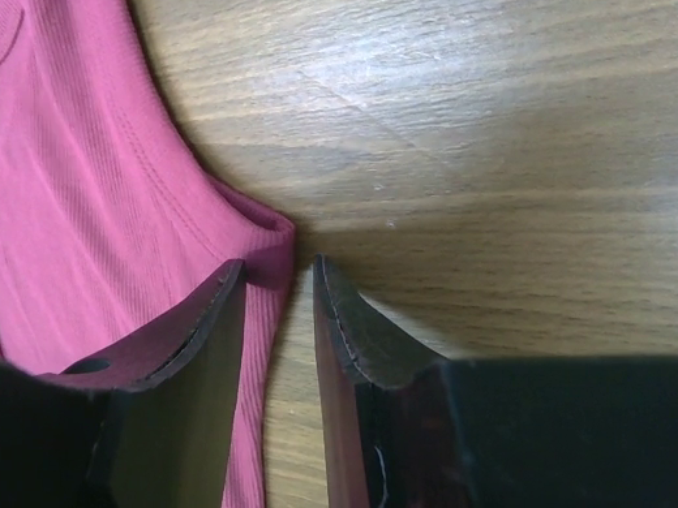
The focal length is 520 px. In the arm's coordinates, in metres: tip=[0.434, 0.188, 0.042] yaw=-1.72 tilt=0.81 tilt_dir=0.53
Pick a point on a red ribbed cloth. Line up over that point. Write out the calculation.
Red ribbed cloth: pixel (56, 215)
Where the gripper would land: (286, 264)
Offset right in the picture: about -0.117 m
Offset up in the picture: about -0.003 m
Picture right, in the arm's axes = (cos(yaw), sin(yaw)) = (cos(-1.72), sin(-1.72)) = (-0.149, -0.989)
Picture up, in the arm's axes = (-sin(yaw), cos(yaw)) = (0.989, -0.149)
Move = offset right * picture right + offset up * picture up = -0.117 * (-0.149, -0.989) + (-0.003) * (0.989, -0.149) = (0.014, 0.116) m
Target = tip + move = (0.434, 0.188) + (0.014, 0.116) = (0.448, 0.304) m
Length of the move = sqrt(0.014^2 + 0.116^2) = 0.117 m
Lined up before moving (within 0.02 m)? 0.117 >= 0.02, so no
